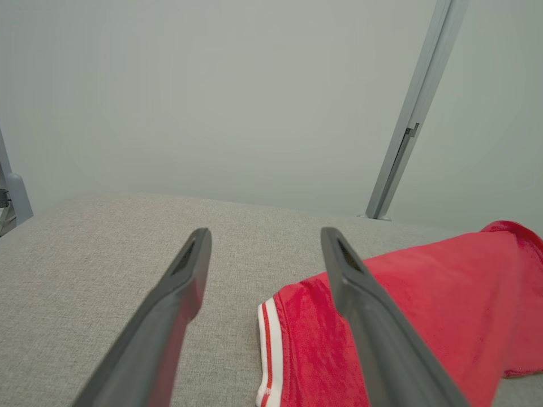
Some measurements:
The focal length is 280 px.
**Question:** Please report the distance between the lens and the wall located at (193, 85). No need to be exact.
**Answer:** Approximately 24 inches.

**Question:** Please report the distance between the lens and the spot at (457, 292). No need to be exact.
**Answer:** Approximately 10 inches.

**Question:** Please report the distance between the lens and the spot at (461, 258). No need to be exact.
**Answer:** Approximately 12 inches.

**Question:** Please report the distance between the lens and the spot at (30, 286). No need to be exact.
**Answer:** Approximately 10 inches.

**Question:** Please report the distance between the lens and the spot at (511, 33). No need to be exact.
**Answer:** Approximately 23 inches.

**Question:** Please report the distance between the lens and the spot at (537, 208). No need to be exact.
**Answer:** Approximately 30 inches.

